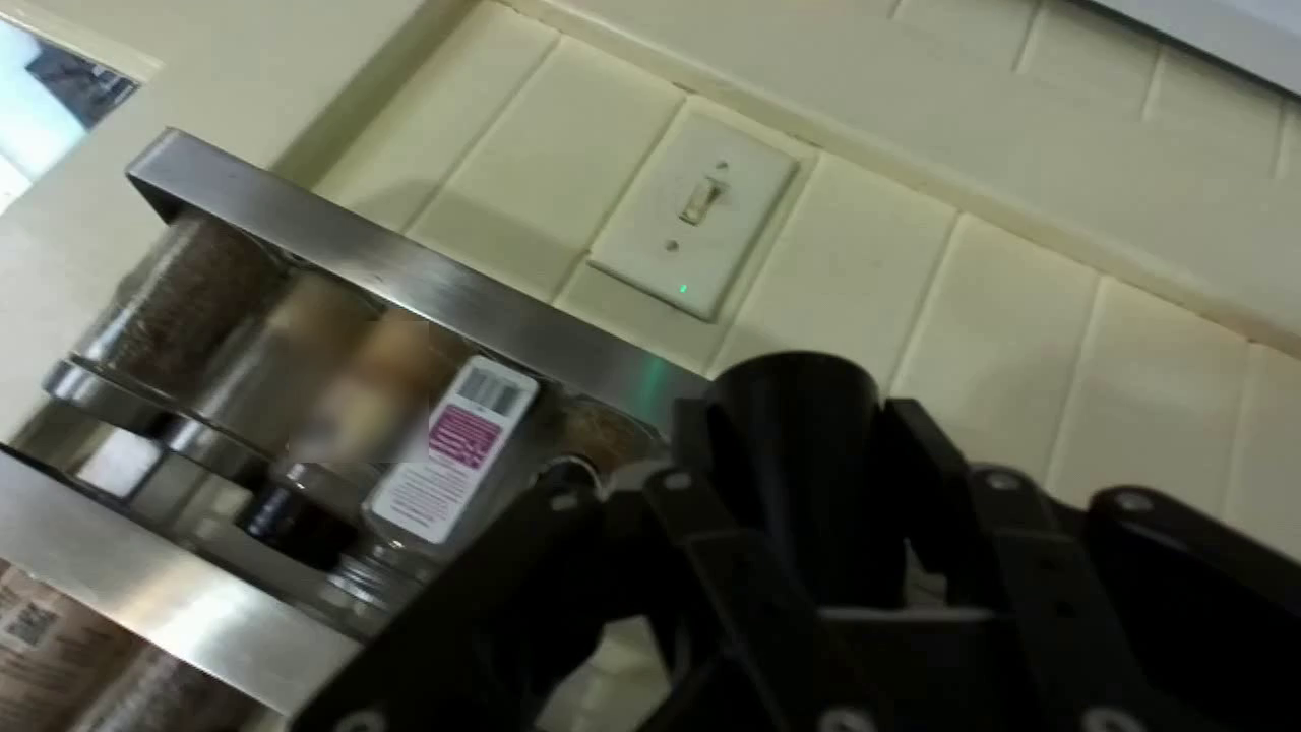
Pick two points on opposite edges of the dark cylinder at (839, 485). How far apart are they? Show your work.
Real size ~ 5.2 cm
Opposite edges: (729, 370), (903, 552)
Size in the image = sqrt((903 - 729)**2 + (552 - 370)**2) = 252 px
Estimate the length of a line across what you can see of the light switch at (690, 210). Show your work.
Real size ~ 6.9 cm
Opposite edges: (635, 180), (750, 243)
Size in the image = sqrt((750 - 635)**2 + (243 - 180)**2) = 131 px
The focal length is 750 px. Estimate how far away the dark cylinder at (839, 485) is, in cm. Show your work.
Distance from the camera = focal length * real size / size in the image = 750 * 5.2 / 252 = 15.5 cm
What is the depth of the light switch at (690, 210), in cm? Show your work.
Distance from the camera = focal length * real size / size in the image = 750 * 6.9 / 131 = 39.5 cm
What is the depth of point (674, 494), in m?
0.122
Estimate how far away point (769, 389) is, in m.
0.159
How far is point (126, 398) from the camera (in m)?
0.271
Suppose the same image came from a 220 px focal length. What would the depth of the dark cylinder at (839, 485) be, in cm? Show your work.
Distance from the camera = focal length * real size / size in the image = 220 * 5.2 / 252 = 4.5 cm
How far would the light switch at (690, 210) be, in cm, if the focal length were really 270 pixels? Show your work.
Distance from the camera = focal length * real size / size in the image = 270 * 6.9 / 131 = 14.2 cm
